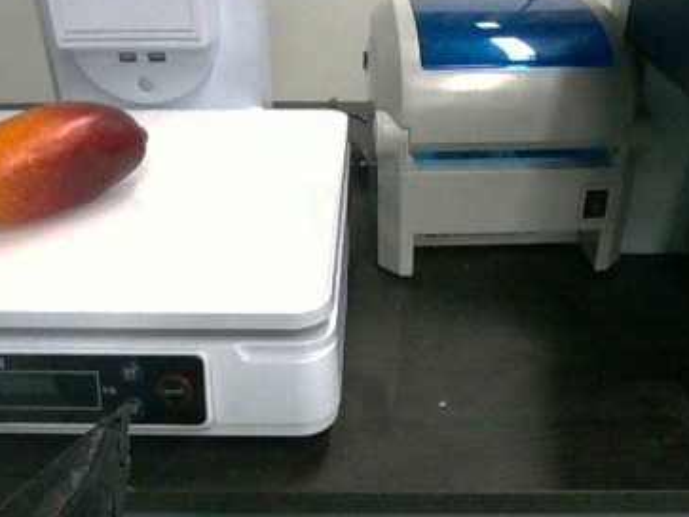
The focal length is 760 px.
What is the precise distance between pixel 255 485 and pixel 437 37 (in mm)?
302

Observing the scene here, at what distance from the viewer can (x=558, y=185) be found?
50.8 centimetres

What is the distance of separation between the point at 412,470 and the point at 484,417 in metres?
0.058

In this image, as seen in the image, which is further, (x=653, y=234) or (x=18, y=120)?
(x=653, y=234)

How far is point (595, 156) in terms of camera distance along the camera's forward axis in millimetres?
505

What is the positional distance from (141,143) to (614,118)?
0.968 feet

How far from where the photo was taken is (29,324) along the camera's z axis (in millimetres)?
357

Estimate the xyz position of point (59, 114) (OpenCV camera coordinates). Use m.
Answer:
(-0.157, -0.079, 0.425)

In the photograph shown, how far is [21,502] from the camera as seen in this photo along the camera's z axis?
0.082 metres

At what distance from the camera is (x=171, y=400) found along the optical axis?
365mm

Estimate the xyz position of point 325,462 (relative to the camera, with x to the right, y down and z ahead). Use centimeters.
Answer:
(-1.0, 10.4, 38.9)

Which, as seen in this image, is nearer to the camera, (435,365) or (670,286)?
(435,365)

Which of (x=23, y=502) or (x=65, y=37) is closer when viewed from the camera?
(x=23, y=502)

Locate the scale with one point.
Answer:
(234, 230)

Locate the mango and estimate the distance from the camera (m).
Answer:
[37,162], 0.408 m

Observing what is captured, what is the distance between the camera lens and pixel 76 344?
36.1cm

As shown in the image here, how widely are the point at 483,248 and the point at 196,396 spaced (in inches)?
11.38

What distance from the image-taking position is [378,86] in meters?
0.537

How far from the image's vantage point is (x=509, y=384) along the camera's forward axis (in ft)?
1.455
